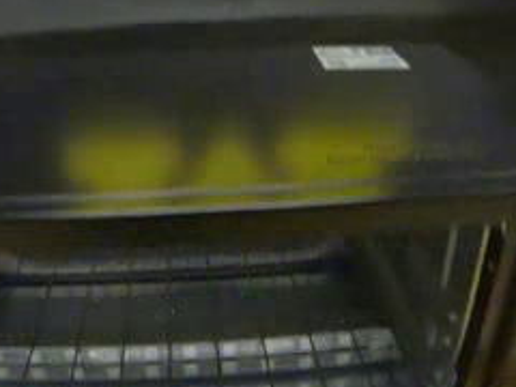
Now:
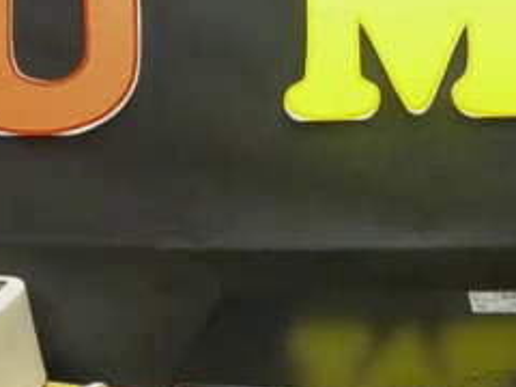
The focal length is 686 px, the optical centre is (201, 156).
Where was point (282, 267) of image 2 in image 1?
[37, 61]
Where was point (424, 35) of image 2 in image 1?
out of view
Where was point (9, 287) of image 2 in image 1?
out of view
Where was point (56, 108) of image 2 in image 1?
out of view
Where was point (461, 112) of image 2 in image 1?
out of view
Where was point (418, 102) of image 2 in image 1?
out of view
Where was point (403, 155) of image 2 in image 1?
out of view
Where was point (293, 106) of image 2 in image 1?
out of view
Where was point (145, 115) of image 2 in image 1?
out of view
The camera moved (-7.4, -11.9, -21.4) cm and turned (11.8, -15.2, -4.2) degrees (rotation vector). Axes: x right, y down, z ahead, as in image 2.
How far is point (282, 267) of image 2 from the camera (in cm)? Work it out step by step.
Same point in image 1: (37, 61)
Lens distortion: too large to triangulate
Depth by eye ≈ 75.8 cm
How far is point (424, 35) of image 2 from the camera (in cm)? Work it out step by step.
Same point in image 1: out of view, so can't triangulate
Depth by eye ≈ 75.0 cm
